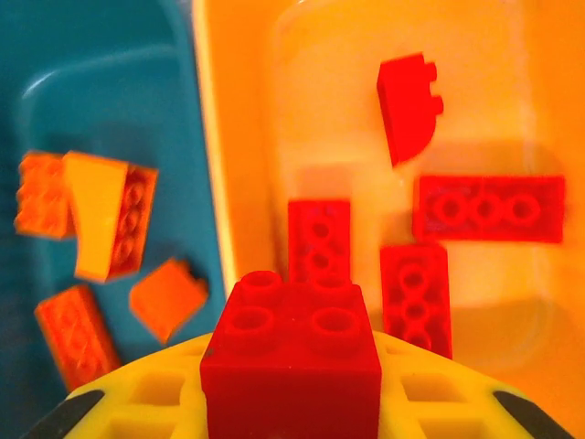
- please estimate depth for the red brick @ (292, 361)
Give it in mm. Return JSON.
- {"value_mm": 56}
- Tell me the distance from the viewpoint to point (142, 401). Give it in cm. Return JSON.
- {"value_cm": 6.1}
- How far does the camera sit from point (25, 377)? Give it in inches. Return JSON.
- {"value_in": 8.3}
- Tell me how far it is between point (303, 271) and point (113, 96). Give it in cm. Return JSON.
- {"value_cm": 16.2}
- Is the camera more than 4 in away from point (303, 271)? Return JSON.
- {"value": true}
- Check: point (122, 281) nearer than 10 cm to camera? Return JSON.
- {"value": false}
